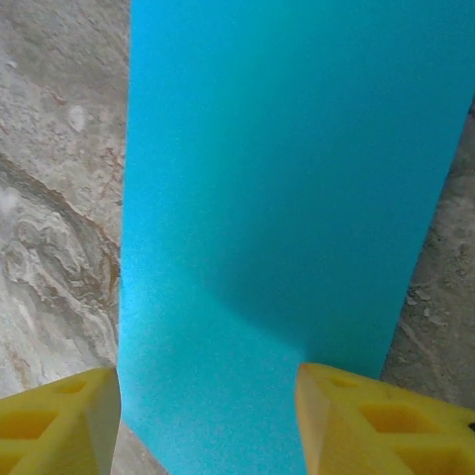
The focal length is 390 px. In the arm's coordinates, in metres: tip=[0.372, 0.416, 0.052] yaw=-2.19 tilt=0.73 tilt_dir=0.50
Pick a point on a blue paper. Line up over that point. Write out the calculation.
Blue paper: pixel (296, 126)
Spot straight below the gripper: (259, 350)
Gap right in the picture ~ 0.013 m
Gap up in the picture ~ 0.062 m
Picture right, in the arm's axes = (cos(yaw), sin(yaw)) = (cos(-2.19), sin(-2.19)) = (-0.580, -0.814)
Picture up, in the arm's axes = (-sin(yaw), cos(yaw)) = (0.814, -0.580)
Move = gap right * picture right + gap up * picture up = 0.013 * (-0.580, -0.814) + 0.062 * (0.814, -0.580) = (0.043, -0.047) m
New position = tip + move = (0.372, 0.416) + (0.043, -0.047) = (0.415, 0.369) m
Length of the move = sqrt(0.043**2 + (-0.047)**2) = 0.064 m
Lined up already (within 0.02 m)? 0.064 >= 0.02, so no
